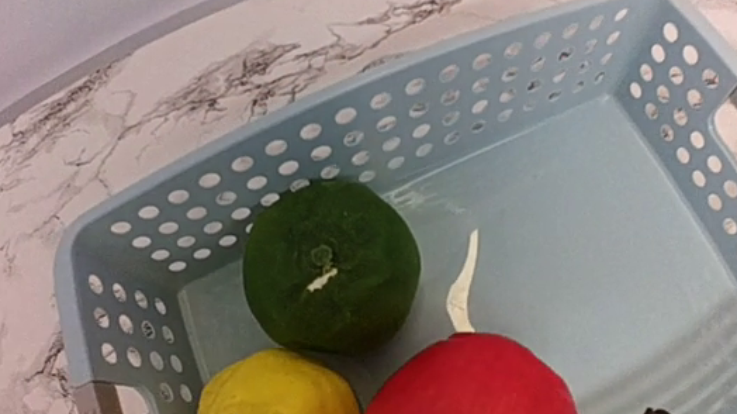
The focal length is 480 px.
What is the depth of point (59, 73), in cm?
29.3
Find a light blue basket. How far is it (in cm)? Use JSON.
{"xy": [553, 133], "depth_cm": 25.2}
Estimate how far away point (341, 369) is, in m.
0.21
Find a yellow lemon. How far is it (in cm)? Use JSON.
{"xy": [296, 411], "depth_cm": 15.0}
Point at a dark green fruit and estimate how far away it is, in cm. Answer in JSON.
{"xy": [331, 268], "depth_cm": 17.0}
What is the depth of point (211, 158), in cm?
16.3
